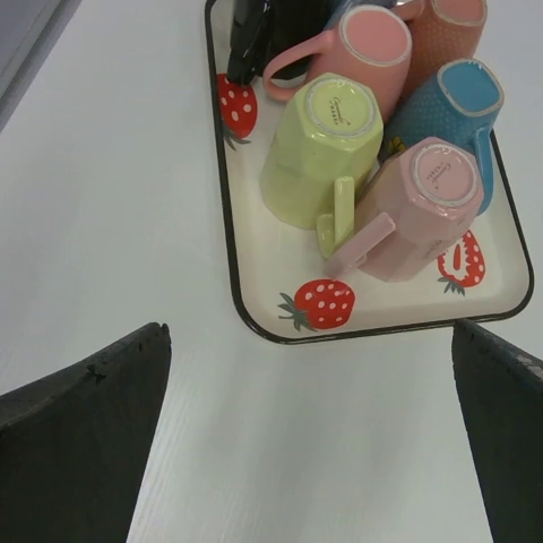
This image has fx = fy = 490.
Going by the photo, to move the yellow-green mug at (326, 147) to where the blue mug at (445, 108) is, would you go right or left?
Right.
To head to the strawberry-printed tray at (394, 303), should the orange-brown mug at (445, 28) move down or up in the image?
Down.
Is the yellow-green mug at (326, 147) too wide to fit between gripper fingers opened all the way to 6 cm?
Yes.
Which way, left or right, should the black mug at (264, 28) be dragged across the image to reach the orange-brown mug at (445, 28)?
Right.
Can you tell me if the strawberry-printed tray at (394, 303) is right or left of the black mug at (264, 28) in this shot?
Right.
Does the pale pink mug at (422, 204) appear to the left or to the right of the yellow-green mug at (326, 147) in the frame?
Right.
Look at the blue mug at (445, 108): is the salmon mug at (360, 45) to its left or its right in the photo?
Left.
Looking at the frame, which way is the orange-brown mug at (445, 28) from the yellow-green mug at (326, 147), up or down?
Up.
